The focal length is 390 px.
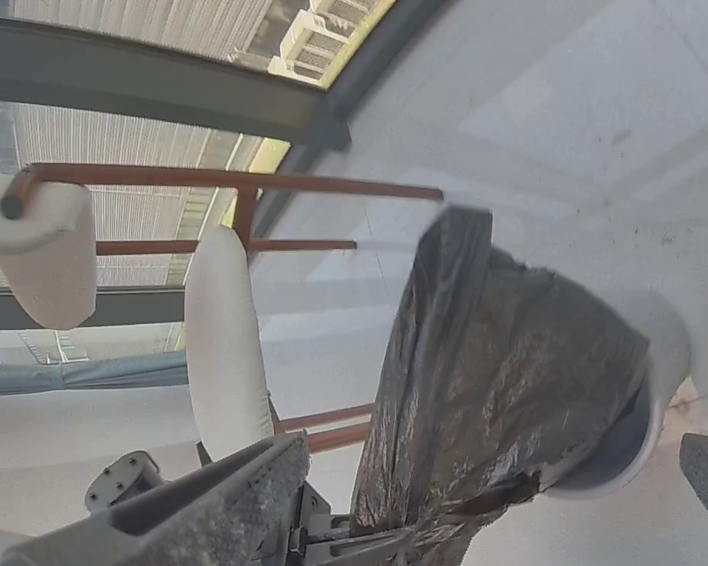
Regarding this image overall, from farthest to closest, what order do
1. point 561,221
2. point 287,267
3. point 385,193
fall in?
point 287,267 → point 385,193 → point 561,221

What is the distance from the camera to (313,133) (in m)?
1.023

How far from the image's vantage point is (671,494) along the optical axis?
405mm

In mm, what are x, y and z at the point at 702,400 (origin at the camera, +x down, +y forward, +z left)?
(174, 372, -444)

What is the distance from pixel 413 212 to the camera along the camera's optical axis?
0.861m

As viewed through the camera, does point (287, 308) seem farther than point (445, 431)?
Yes

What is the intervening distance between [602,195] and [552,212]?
0.093 meters

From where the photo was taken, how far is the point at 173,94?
837 mm

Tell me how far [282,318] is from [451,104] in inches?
39.91

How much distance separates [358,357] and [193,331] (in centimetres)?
55.9

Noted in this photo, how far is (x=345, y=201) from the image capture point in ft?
3.659

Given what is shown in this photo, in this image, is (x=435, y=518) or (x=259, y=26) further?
(x=259, y=26)

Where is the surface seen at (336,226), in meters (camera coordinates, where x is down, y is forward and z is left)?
(-0.162, 1.153, 0.053)

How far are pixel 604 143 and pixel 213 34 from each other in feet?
2.966

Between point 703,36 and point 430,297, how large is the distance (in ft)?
1.843

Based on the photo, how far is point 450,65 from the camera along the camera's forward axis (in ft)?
2.475

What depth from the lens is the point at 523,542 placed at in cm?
63.5

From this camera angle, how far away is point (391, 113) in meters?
0.930

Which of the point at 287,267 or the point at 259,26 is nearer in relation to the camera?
the point at 259,26

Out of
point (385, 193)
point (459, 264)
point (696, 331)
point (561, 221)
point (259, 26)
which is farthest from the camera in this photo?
point (259, 26)

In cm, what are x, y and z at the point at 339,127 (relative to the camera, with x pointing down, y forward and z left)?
(-43.0, 107.5, 5.6)

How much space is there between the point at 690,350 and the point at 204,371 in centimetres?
66.7

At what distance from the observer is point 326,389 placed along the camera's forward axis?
1.241 m
